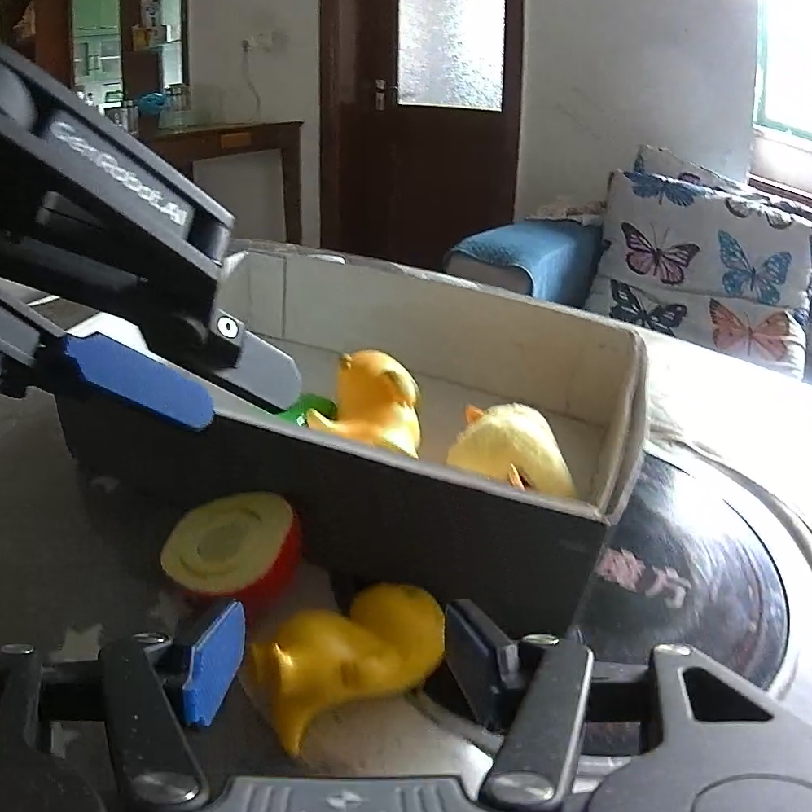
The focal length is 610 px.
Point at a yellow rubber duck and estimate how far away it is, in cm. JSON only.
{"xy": [323, 660], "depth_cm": 19.2}
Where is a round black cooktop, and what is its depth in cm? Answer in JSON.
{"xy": [685, 571], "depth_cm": 26.7}
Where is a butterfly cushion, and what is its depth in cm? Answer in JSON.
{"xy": [703, 266], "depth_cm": 127.3}
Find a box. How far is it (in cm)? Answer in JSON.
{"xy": [382, 516], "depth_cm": 22.5}
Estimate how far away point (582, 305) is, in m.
1.51
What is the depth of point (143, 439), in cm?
27.5
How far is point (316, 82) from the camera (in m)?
2.12
